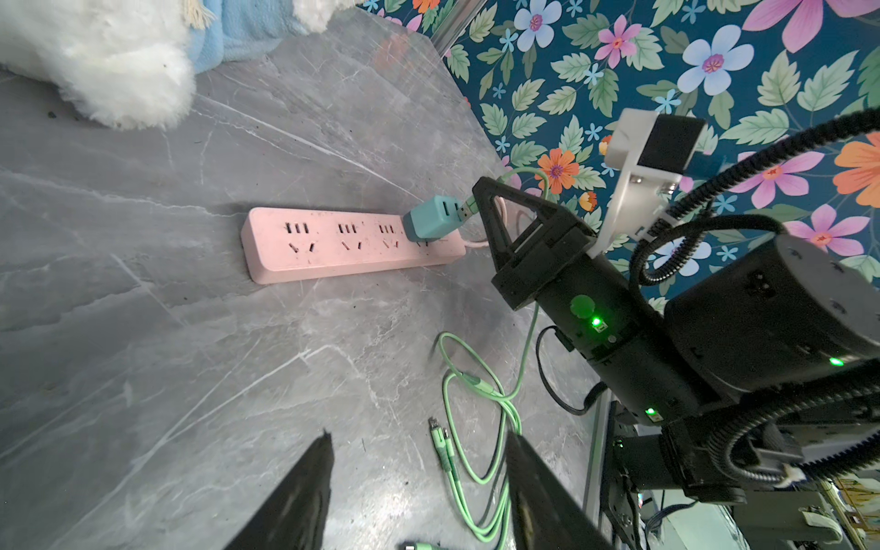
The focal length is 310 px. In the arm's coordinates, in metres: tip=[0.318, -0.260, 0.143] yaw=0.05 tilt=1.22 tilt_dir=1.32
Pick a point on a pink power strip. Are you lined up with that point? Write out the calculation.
Pink power strip: pixel (300, 245)
Where the gripper would land, going straight down: (278, 484)
Error right in the picture ~ -0.034 m, ignoring height (the point only appears right of the landing spot because of the viewpoint)
Error up in the picture ~ 0.131 m
Picture right, in the arm's axes = (cos(yaw), sin(yaw)) = (cos(0.05), sin(0.05)) = (0.999, 0.050)
Picture up, in the arm's axes = (-sin(yaw), cos(yaw)) = (-0.050, 0.999)
Move = error right * picture right + error up * picture up = -0.034 * (0.999, 0.050) + 0.131 * (-0.050, 0.999) = (-0.041, 0.129) m
New position = tip + move = (0.318, -0.260) + (-0.041, 0.129) = (0.277, -0.131) m
Distance to move = sqrt((-0.041)**2 + 0.129**2) = 0.135 m
Lined up (within 0.02 m)? 0.135 >= 0.02, so no
